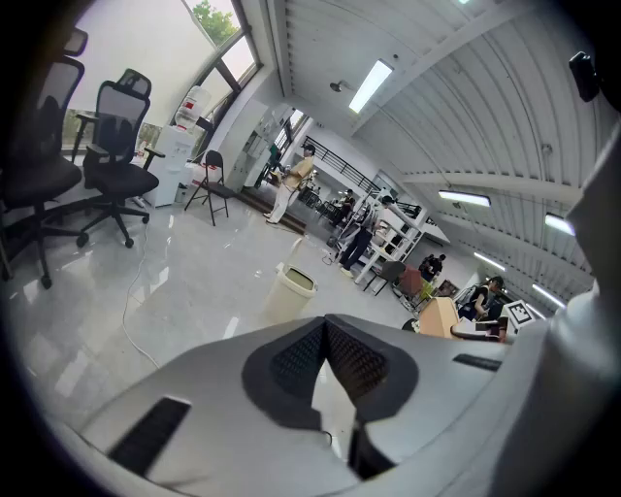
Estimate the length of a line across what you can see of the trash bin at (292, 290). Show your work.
Real span ≈ 25.8 cm
Opposite edges: (276, 275), (313, 294)
Apparent span = √((313 - 276)² + (294 - 275)²) = 42 px
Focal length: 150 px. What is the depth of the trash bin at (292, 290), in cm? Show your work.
Depth = focal length × real span / apparent span = 150 × 25.8 / 42 = 92.1 cm
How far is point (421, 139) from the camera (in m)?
1.943
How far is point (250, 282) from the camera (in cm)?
118.4
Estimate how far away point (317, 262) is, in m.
2.430
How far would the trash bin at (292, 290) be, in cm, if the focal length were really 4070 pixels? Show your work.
Depth = focal length × real span / apparent span = 4070 × 25.8 / 42 = 2500.1 cm
